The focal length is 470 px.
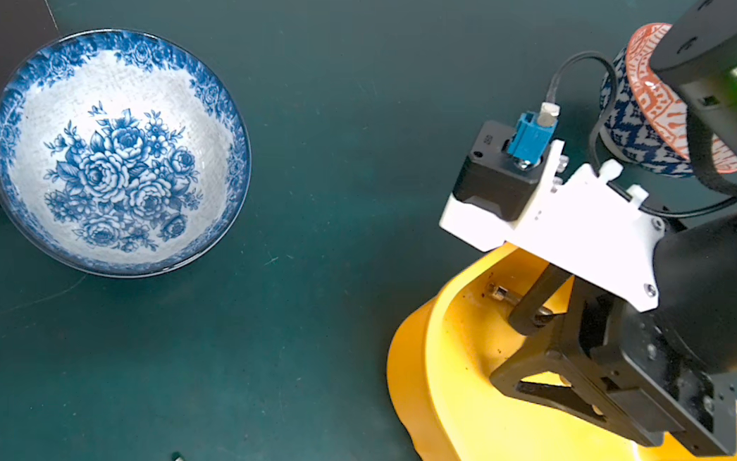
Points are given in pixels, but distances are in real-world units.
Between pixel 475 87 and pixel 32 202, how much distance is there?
315mm

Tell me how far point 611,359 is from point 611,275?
0.031 metres

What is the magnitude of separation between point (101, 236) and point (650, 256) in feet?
0.810

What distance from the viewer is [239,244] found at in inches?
10.48

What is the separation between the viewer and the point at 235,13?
0.315 meters

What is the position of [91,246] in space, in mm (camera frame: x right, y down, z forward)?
(-135, 7, 210)

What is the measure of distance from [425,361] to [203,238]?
111 mm

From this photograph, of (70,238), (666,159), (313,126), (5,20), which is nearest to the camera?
(70,238)

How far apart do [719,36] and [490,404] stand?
203 millimetres

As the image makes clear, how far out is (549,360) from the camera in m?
0.235

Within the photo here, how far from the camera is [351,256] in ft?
0.971

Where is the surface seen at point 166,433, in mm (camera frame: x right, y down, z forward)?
(-101, 94, 219)

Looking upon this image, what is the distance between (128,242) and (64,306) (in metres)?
0.044

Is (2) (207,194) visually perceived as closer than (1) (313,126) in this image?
Yes

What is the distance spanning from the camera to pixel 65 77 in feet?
0.682

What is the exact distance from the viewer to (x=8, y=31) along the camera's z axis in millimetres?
226

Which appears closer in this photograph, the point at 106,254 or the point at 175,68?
the point at 106,254

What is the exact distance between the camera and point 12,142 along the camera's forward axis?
186 mm

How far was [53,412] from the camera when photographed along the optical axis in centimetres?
19.9

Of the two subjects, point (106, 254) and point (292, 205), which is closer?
point (106, 254)

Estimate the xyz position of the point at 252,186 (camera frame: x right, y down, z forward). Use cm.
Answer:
(-7.2, -2.5, 28.1)

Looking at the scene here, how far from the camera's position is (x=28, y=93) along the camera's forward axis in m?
0.193

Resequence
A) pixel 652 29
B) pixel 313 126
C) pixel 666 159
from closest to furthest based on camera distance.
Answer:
1. pixel 313 126
2. pixel 666 159
3. pixel 652 29
